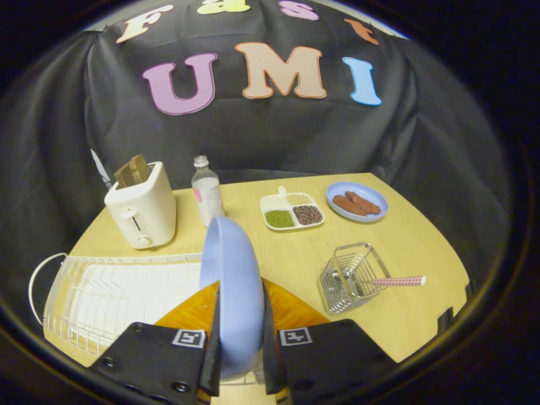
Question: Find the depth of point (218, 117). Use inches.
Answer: 25.4 inches

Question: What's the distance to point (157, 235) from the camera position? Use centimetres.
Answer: 36.1 centimetres

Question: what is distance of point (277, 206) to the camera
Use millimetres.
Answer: 508 millimetres

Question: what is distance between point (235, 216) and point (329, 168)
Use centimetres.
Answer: 54.9 centimetres

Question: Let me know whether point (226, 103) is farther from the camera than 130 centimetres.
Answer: no

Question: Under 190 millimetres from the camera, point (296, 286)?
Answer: no

